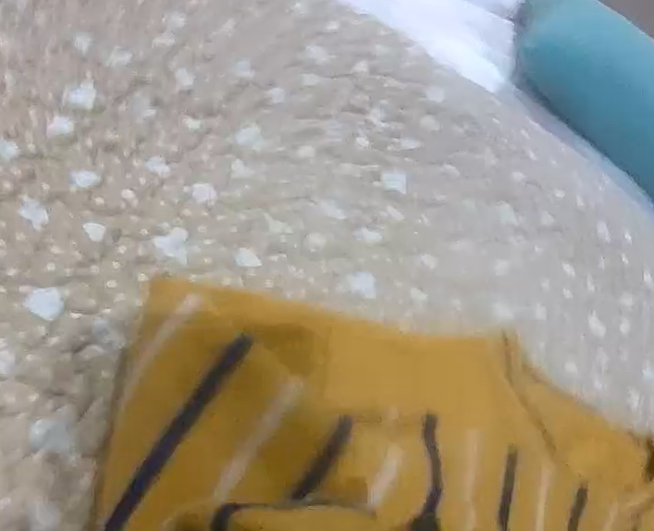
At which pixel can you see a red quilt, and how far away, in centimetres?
I can't find the red quilt in this picture.
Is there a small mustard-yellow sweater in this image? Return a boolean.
True
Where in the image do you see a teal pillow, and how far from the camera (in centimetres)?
x=642, y=125, 56.3 cm
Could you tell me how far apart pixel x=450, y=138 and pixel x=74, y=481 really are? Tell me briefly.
Pixel x=450, y=138 and pixel x=74, y=481 sit about 32.0 cm from each other.
